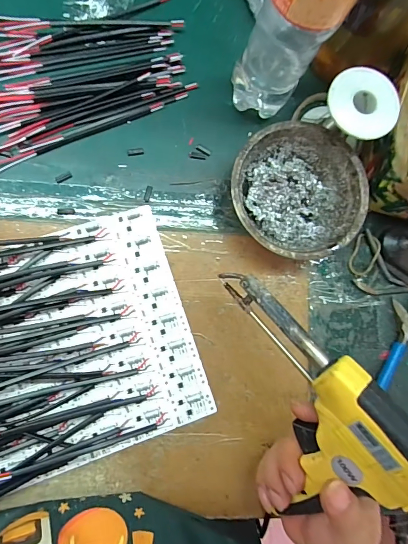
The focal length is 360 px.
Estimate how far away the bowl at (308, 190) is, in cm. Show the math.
Opposite edges: (299, 121), (299, 260)
Actual span ≈ 13.4 cm
Span in pixels = 260 − 121 = 139 px
Depth = focal length × actual span / span in pixels = 360 × 13.4 / 139 = 34.7 cm
